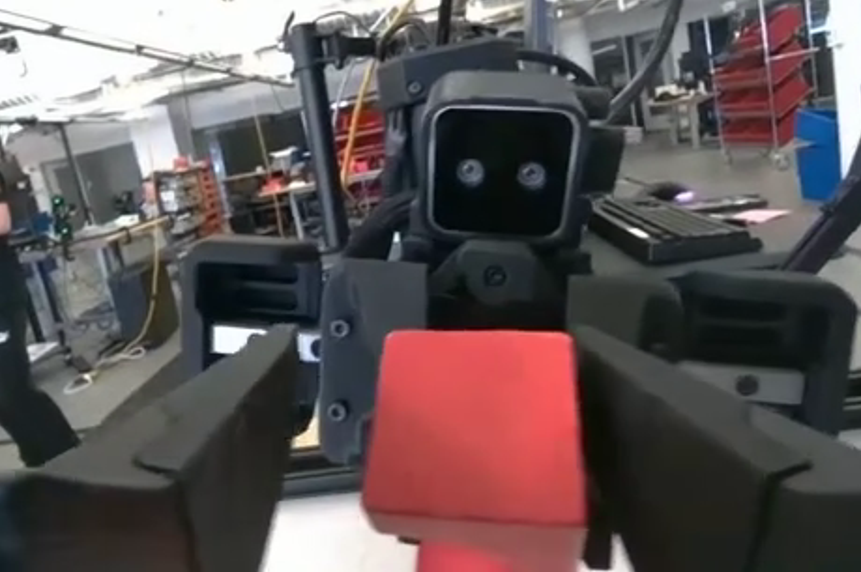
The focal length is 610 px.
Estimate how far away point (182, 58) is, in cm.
497.8
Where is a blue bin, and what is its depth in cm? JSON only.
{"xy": [817, 129], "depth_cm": 417.2}
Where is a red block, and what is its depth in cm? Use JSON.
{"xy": [476, 485], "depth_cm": 8.5}
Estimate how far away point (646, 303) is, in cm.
15.4
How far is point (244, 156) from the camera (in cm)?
520.1
